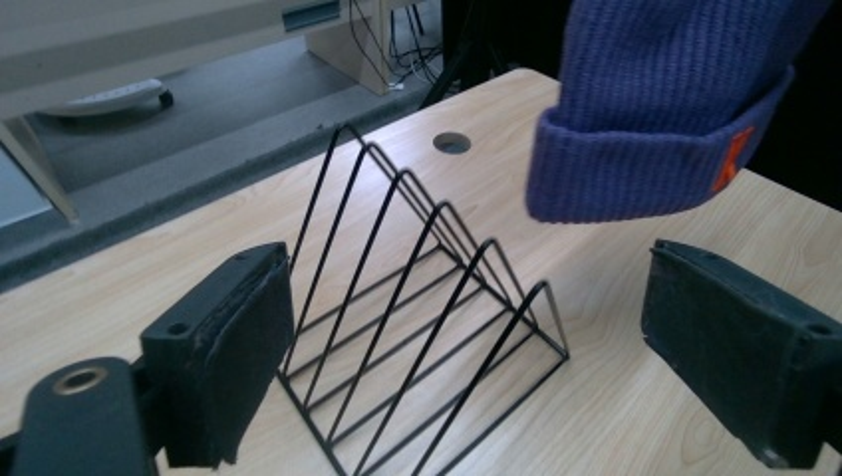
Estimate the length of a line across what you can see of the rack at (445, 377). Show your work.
Real span ~ 23.8 cm
Edge pixels: (295, 253), (498, 425)
Span in pixels = sqrt((498 - 295)**2 + (425 - 253)**2) = 266 px
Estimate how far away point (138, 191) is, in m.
1.318
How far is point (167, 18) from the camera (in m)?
1.136
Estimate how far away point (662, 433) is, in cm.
31.1
